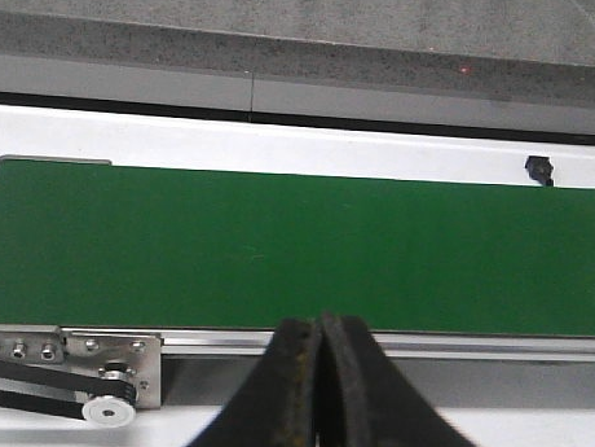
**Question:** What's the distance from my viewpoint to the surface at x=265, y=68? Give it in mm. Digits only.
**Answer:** 609

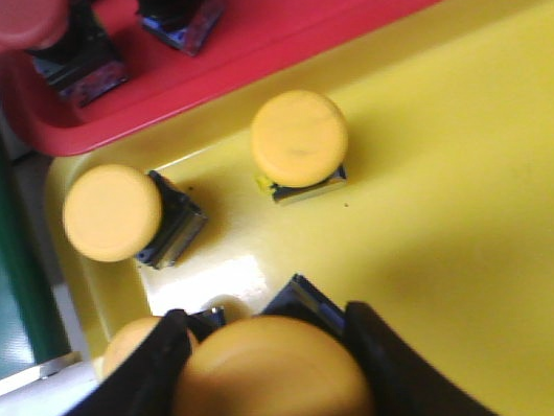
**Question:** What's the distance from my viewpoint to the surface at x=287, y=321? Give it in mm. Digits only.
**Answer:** 96

